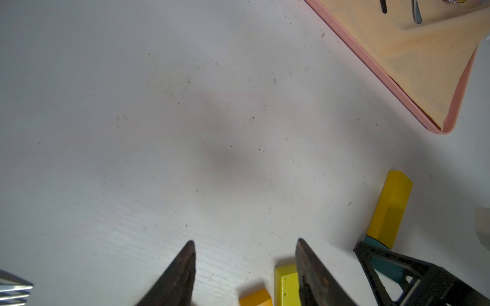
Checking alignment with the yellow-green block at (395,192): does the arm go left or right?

For alignment with the yellow-green block at (395,192), the direction of travel is right.

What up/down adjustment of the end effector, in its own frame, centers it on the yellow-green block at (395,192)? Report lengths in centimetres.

The gripper's vertical error to the yellow-green block at (395,192), expressed in its own frame, is 5.7 centimetres down.

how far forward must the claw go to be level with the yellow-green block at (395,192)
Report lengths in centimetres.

The fingertips would draw even with the yellow-green block at (395,192) after a forward move of 11.1 centimetres.

